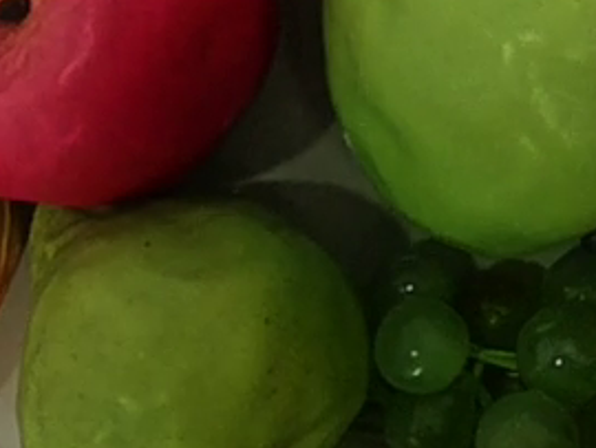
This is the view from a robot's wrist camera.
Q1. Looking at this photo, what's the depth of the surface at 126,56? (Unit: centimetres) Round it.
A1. 12 centimetres

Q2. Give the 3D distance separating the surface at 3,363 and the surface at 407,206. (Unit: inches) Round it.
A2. 5 inches

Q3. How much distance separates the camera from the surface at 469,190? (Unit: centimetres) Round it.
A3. 11 centimetres

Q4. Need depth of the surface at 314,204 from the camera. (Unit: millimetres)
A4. 174 millimetres

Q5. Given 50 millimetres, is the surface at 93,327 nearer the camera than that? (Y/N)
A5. N

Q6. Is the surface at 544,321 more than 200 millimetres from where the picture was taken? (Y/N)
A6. N

